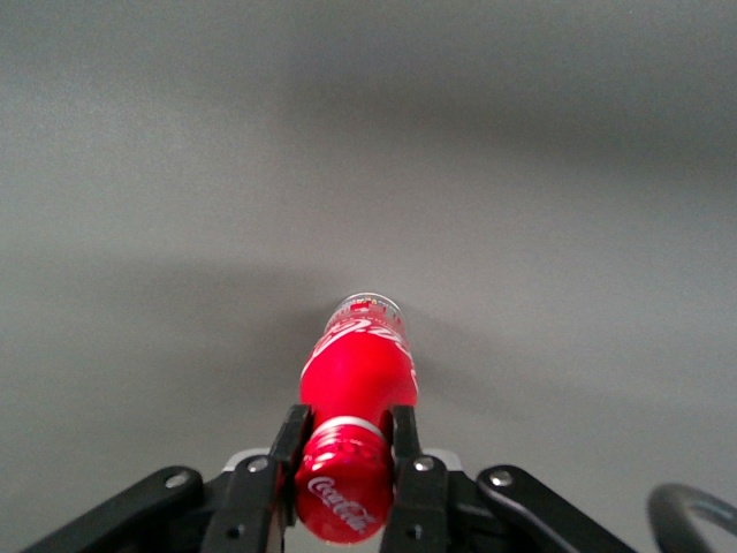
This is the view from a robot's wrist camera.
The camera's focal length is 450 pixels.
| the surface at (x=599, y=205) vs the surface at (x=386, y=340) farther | the surface at (x=599, y=205) |
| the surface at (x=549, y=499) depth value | 9.4 cm |
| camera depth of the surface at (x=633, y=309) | 29.2 cm |
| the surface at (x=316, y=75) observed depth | 27.4 cm |
